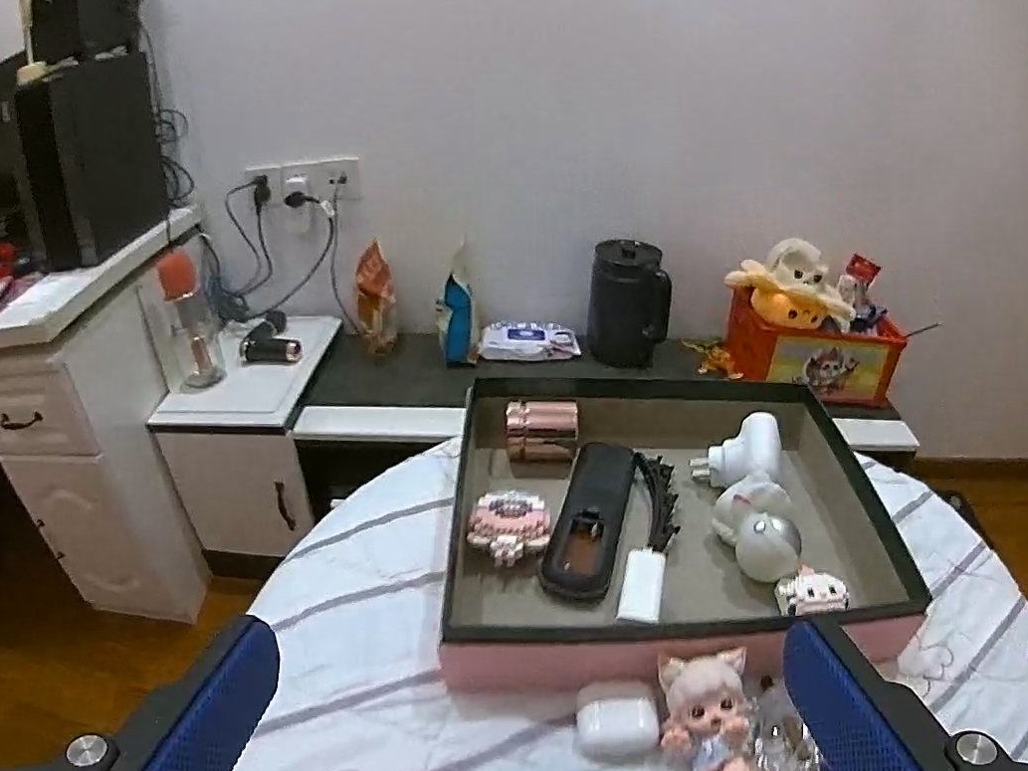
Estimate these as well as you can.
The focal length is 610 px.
Q1. Would swinging the camera left bring the orange toy box seen at <814, 355> closer to the middle of the image?
A) no
B) yes
A1. A) no

Q2. For an observer opposite the camera and looking at it, does the copper cylinder seen at <540, 432> appear to the right of the cat-eared doll seen at <709, 722>?
A) no
B) yes
A2. B) yes

Q3. If the image were rotated a full 360 degrees, which side would the orange toy box seen at <814, 355> be on, right or left?
A) left
B) right
A3. B) right

Q4. Would panning the wrist camera slightly left bring the cat-eared doll seen at <709, 722> nearer the image centre?
A) yes
B) no
A4. B) no

